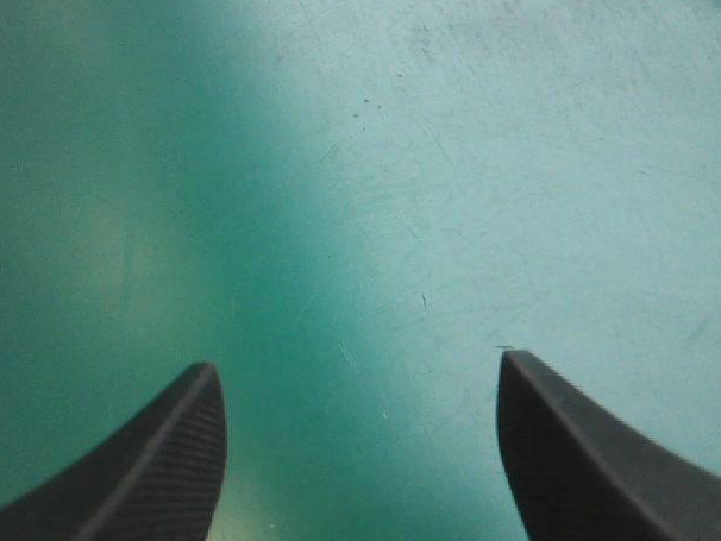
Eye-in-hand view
the spot at (x=117, y=188) distance to camera (millimetres) = 402
the spot at (x=38, y=111) distance from lens (millimetres) = 436
estimated depth of the spot at (x=320, y=529) (millimetres) = 309
the spot at (x=390, y=505) depth (millimetres) = 309
the spot at (x=283, y=329) observed depth (millimetres) = 350
depth of the spot at (x=439, y=236) (millimetres) = 357
the spot at (x=377, y=111) camera depth (millimetres) = 395
